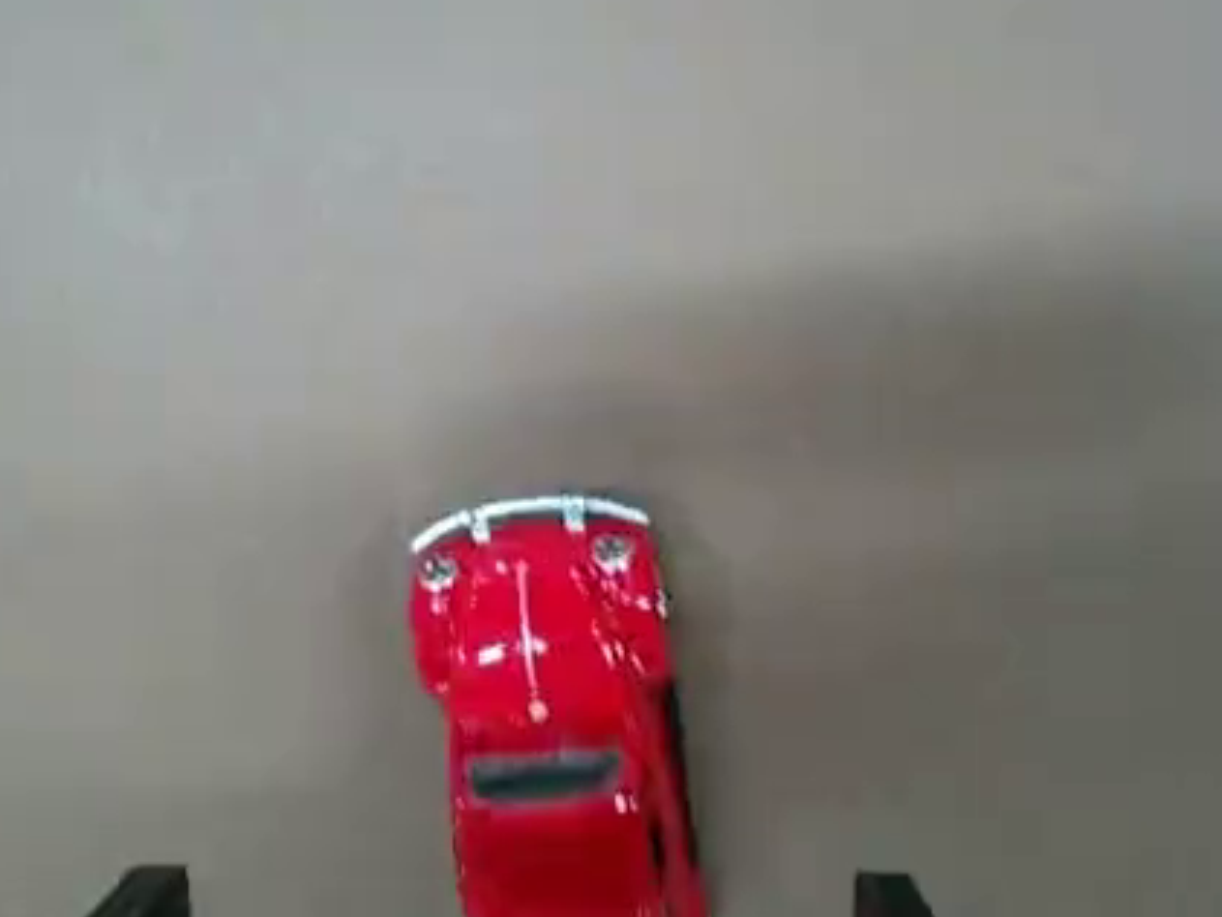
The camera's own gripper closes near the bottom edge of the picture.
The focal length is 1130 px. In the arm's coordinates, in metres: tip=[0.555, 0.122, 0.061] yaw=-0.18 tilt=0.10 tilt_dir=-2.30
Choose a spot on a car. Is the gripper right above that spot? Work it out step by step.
Car: at (547, 787)
Going straight down, the gripper lands at: (550, 792)
Offset right in the image ≈ 0.000 m
Offset up in the image ≈ 0.000 m
Image right, in the arm's axes = (cos(yaw), sin(yaw)) = (cos(-0.18), sin(-0.18)) = (0.984, -0.179)
Image up, in the arm's axes = (-sin(yaw), cos(yaw)) = (0.179, 0.984)
Move = offset right · image right + offset up · image up = 0.000 · (0.984, -0.179) + 0.000 · (0.179, 0.984) = (0.000, 0.000) m
New position = tip + move = (0.555, 0.122) + (0.000, 0.000) = (0.555, 0.122) m
Distance to move = √(0.000² + 0.000²) = 0.000 m
Lined up (within 0.02 m)? 0.000 < 0.02, so yes
